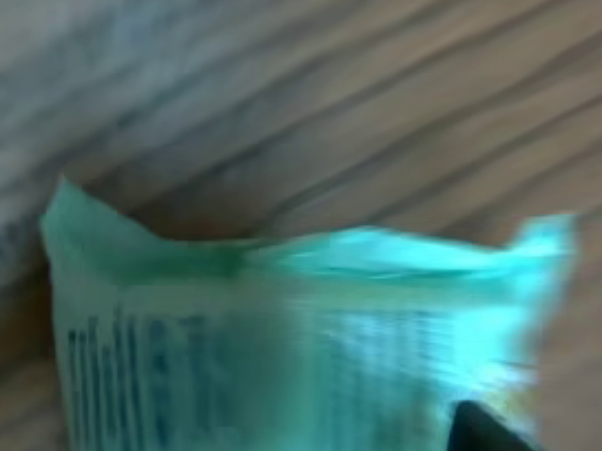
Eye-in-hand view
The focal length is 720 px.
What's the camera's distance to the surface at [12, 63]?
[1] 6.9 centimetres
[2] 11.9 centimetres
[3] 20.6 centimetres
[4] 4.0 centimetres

[2]

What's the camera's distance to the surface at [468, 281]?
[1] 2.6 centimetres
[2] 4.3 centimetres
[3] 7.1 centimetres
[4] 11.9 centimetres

[4]

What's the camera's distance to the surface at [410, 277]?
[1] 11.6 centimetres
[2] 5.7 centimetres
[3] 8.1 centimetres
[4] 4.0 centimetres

[1]

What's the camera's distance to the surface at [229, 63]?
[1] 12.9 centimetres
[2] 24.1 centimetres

[1]

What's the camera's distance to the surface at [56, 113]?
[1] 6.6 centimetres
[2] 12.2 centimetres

[2]

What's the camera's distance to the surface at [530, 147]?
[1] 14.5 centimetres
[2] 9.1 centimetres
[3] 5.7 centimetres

[1]

